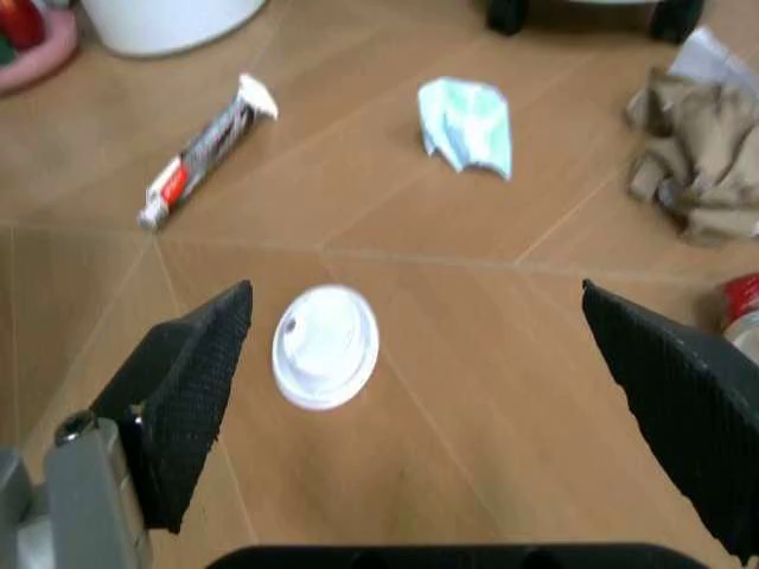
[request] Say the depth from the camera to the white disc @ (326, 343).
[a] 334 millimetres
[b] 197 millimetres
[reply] [a] 334 millimetres
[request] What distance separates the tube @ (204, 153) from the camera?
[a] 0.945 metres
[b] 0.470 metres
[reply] [b] 0.470 metres
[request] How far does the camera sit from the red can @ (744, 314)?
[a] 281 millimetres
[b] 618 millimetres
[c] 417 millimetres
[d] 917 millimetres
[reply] [a] 281 millimetres
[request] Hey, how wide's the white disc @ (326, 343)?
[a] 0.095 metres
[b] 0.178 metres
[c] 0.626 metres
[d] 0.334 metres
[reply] [a] 0.095 metres
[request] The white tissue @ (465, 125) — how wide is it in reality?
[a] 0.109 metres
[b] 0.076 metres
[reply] [a] 0.109 metres
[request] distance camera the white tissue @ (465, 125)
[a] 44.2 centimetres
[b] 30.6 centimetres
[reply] [a] 44.2 centimetres
